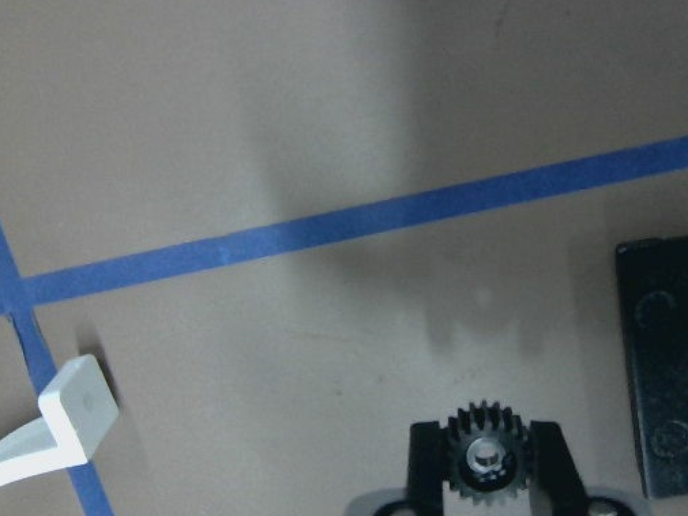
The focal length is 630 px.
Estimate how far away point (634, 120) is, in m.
0.193
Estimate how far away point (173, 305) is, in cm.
20.5
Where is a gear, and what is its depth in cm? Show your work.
Position in the image: (488, 437)
Endpoints: (449, 454), (529, 447)
Span in the image = √((529 - 449)² + (454 - 447)²) = 80 px
Actual span ≈ 1.8 cm
Depth = focal length × actual span / span in the image = 630 × 1.8 / 80 = 14.2 cm
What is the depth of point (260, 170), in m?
0.195
